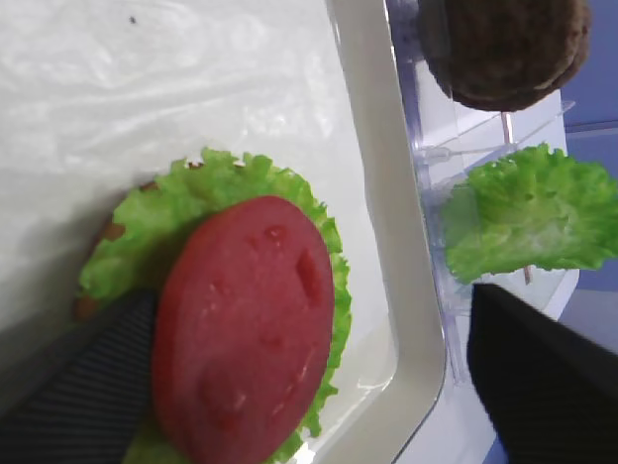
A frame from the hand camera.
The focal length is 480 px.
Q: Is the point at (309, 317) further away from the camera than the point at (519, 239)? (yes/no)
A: No.
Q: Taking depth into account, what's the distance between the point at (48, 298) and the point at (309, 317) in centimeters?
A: 7.9
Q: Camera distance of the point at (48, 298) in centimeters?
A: 13.7
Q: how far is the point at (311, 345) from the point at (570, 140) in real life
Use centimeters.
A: 99.0
